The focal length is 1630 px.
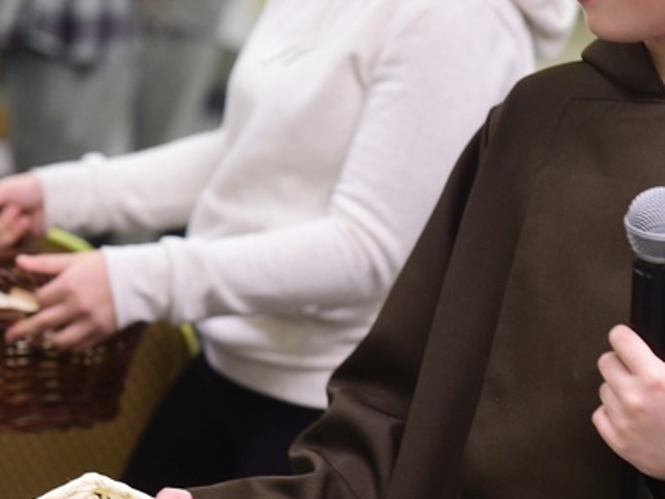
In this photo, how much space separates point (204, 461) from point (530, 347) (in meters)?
0.92

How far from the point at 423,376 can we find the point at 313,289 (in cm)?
54

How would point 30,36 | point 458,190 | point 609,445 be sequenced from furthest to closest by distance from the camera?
point 30,36, point 458,190, point 609,445

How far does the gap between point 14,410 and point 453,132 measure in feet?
2.41

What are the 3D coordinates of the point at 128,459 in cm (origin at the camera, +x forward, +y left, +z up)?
(267, 33, -34)

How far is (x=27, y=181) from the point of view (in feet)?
8.70

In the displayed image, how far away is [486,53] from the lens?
7.28 ft

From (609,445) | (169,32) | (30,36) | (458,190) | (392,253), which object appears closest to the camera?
(609,445)

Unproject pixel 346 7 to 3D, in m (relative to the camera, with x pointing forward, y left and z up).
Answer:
(2.38, -0.02, 0.35)

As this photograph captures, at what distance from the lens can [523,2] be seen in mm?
2302

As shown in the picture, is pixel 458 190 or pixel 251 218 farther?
pixel 251 218

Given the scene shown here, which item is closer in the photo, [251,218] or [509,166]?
[509,166]

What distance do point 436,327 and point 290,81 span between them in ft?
2.28

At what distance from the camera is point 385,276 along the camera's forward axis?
228cm

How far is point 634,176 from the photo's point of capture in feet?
5.24

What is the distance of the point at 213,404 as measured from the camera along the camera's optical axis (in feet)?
8.13

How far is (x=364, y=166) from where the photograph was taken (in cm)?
222

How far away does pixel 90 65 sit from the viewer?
5.03 metres

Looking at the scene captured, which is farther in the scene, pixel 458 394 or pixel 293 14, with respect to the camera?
pixel 293 14

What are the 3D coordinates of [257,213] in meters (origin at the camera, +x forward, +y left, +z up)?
(2.40, 0.11, 0.05)

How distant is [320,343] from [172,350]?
412 mm

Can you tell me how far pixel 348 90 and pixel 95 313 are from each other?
0.47 metres

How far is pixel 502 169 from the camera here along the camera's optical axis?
5.73 feet
